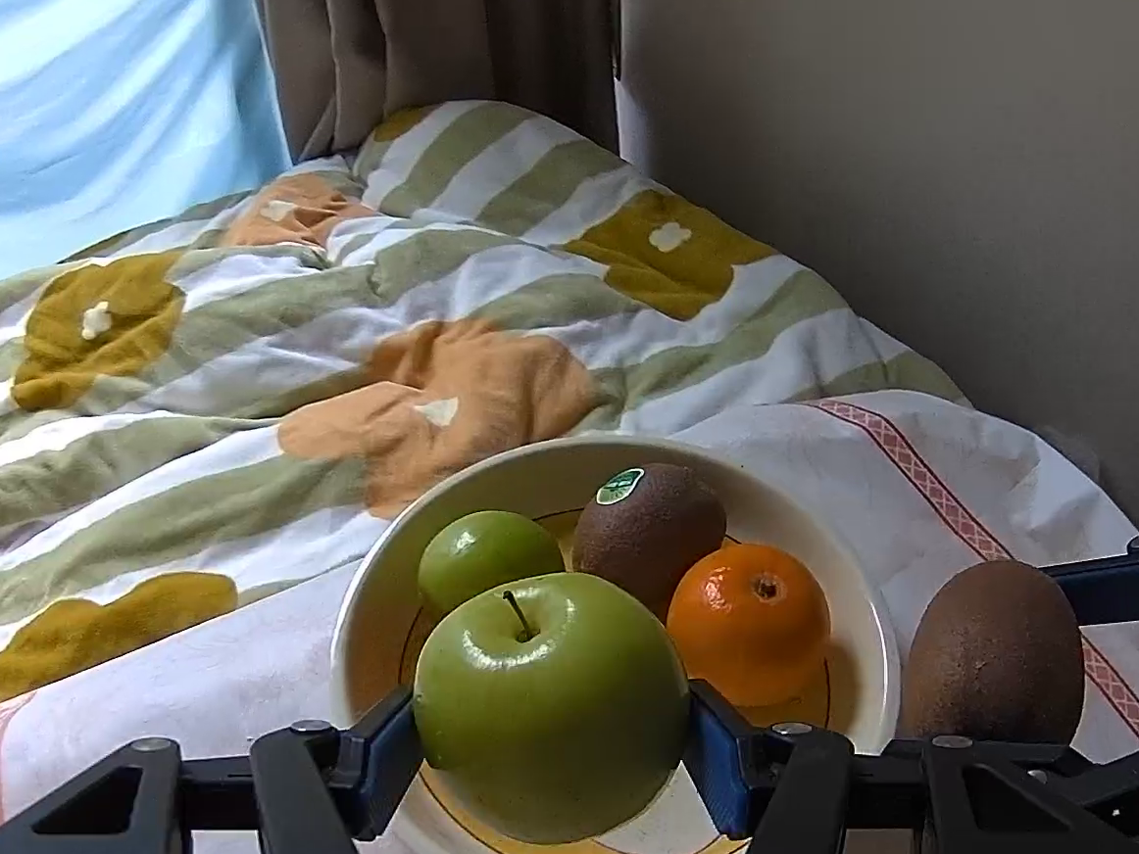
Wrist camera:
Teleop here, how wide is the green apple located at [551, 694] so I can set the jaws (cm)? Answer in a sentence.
The green apple located at [551, 694] measures 4.8 cm across.

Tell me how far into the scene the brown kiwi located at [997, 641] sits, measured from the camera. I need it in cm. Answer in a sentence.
The brown kiwi located at [997, 641] has a depth from the camera of 14.5 cm.

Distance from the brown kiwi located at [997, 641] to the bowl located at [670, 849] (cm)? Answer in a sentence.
Going straight from the bowl located at [670, 849] to the brown kiwi located at [997, 641] covers 13.0 cm.

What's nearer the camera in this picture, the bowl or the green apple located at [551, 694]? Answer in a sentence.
Between the bowl and the green apple located at [551, 694], the one that comes first in depth is the green apple.

